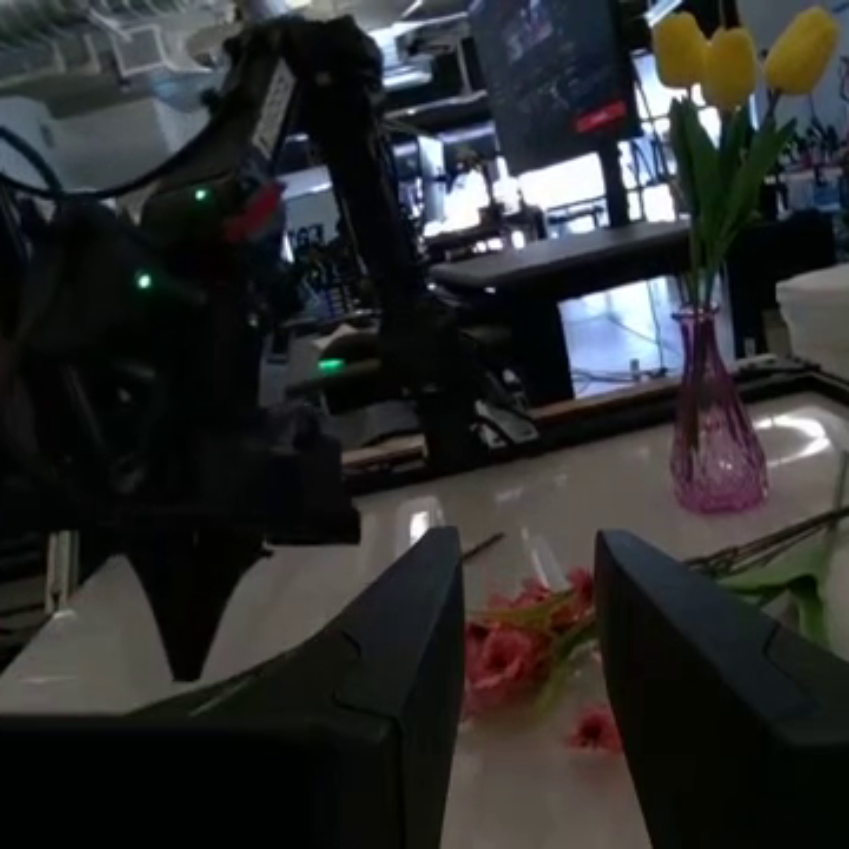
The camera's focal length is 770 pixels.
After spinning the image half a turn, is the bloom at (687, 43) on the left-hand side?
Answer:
yes
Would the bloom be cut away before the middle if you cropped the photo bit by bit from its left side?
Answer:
no
